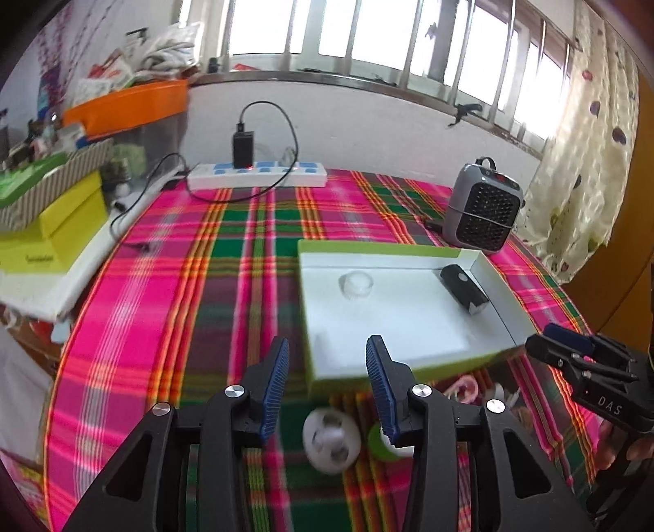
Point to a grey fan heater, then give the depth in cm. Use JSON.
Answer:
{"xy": [482, 215], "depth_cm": 30.4}

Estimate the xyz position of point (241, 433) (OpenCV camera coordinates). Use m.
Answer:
(-0.026, 0.047, 0.064)

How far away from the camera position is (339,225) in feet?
1.122

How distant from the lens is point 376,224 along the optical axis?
0.364m

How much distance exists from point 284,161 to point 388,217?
0.719 feet

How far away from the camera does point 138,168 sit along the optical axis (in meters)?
0.352

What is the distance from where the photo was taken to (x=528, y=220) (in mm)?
638

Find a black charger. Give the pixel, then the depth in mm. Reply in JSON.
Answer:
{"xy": [243, 150], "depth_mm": 380}

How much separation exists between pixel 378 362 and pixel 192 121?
2.096 feet

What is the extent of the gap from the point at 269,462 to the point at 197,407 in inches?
3.75

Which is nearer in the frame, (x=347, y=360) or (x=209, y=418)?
(x=209, y=418)

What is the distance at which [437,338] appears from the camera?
221 mm

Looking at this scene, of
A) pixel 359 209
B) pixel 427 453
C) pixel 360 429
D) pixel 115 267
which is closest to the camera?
pixel 427 453

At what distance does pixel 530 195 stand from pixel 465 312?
2.330 feet

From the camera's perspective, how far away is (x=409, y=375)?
0.288 ft

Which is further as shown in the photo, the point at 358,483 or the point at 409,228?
the point at 409,228

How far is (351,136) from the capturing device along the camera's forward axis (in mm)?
524

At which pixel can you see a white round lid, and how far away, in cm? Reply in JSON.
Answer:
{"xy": [332, 442], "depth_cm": 12.8}

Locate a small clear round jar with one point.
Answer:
(356, 283)

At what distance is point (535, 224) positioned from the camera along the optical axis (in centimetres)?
61.7

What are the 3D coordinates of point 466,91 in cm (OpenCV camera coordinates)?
(38.0, -51.0, 46.4)
